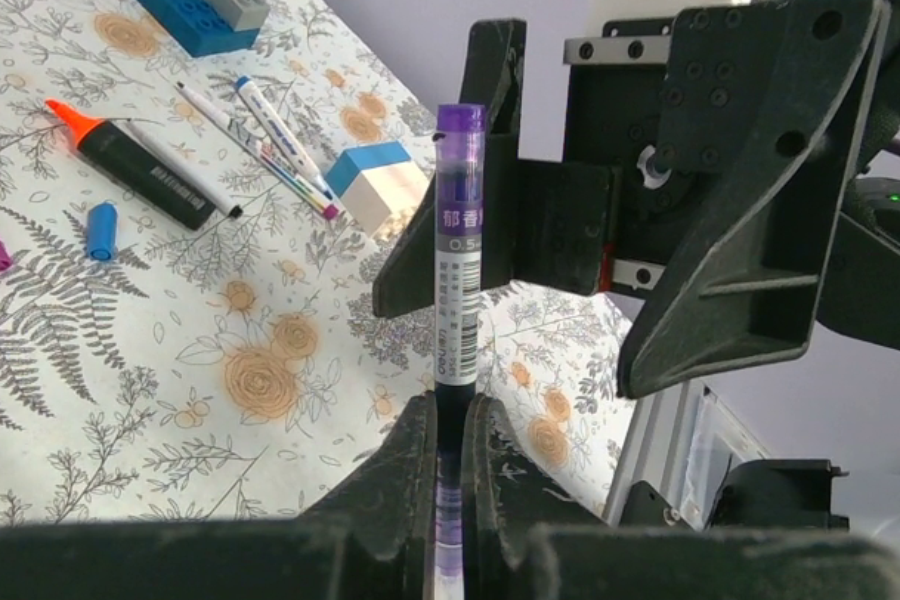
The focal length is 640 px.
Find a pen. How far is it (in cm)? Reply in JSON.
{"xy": [150, 141], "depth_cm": 37.9}
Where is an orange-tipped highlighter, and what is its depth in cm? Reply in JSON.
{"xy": [107, 145], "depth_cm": 34.6}
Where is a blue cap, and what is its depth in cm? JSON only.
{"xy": [102, 216], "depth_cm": 32.8}
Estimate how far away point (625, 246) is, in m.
0.246
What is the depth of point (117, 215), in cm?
34.5
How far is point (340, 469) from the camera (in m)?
0.349
